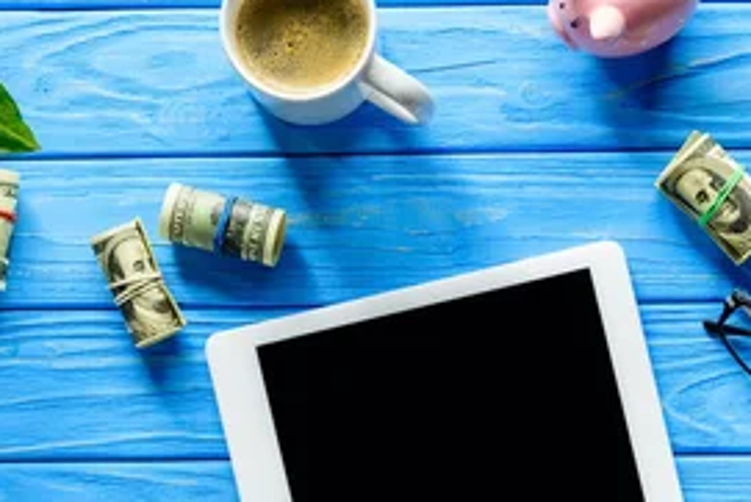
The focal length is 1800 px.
the white coffee cup at (350, 81) distance from viewpoint:
95 cm
real distance the surface at (156, 298) to the white coffee cup at (350, 81):
16 cm
sensor-to-white tablet distance:
101 cm
real distance the white tablet at (447, 436) to the surface at (386, 140):
17 cm
the surface at (386, 140) depth (from camera):
102 cm
the surface at (156, 298) depth estimate:
100 cm
the surface at (480, 262) depth from viewpoint:
102 cm
camera-to-surface at (59, 156) distance:
102 cm
